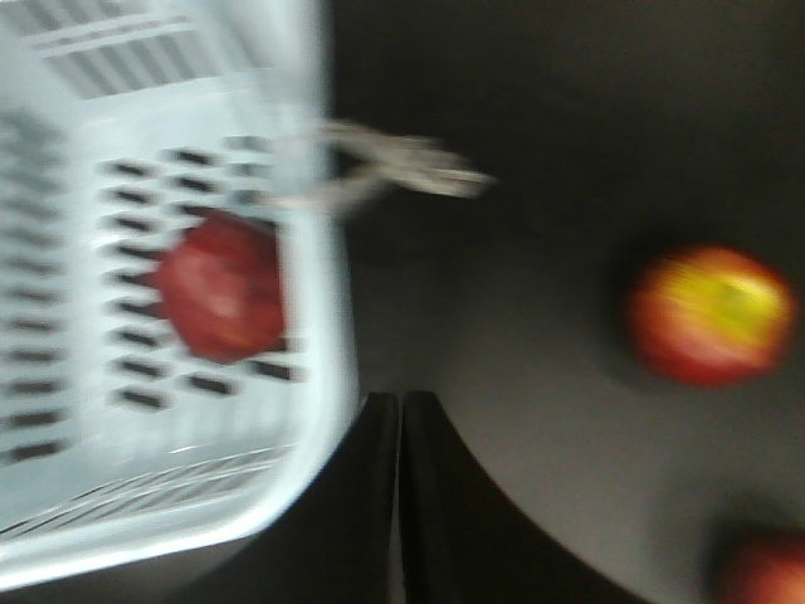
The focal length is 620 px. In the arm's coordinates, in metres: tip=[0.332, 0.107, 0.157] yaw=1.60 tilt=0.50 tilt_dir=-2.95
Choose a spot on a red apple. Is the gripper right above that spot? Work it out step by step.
Red apple: at (764, 571)
Where the gripper would land: (429, 387)
Error right in the picture ≈ 0.166 m
Error up in the picture ≈ -0.082 m
Picture right, in the arm's axes = (cos(yaw), sin(yaw)) = (cos(1.60), sin(1.60)) = (-0.029, 1.000)
Picture up, in the arm's axes = (-sin(yaw), cos(yaw)) = (-1.000, -0.029)
Move = error right × picture right + error up × picture up = 0.166 × (-0.029, 1.000) + (-0.082) × (-1.000, -0.029) = (0.077, 0.168) m
Target = tip + move = (0.332, 0.107) + (0.077, 0.168) = (0.409, 0.275) m
Length of the move = √(0.077² + 0.168²) = 0.185 m
Lined up (within 0.02 m)? 0.185 ≥ 0.02, so no
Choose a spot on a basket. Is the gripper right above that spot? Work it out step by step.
Basket: at (146, 112)
Where the gripper would land: (429, 387)
Error right in the picture ≈ -0.188 m
Error up in the picture ≈ 0.175 m
Picture right, in the arm's axes = (cos(yaw), sin(yaw)) = (cos(1.60), sin(1.60)) = (-0.029, 1.000)
Picture up, in the arm's axes = (-sin(yaw), cos(yaw)) = (-1.000, -0.029)
Move = error right × picture right + error up × picture up = -0.188 × (-0.029, 1.000) + 0.175 × (-1.000, -0.029) = (-0.170, -0.193) m
Target = tip + move = (0.332, 0.107) + (-0.170, -0.193) = (0.162, -0.086) m
Length of the move = √((-0.170)² + (-0.193)²) = 0.257 m
Lined up (within 0.02 m)? 0.257 ≥ 0.02, so no
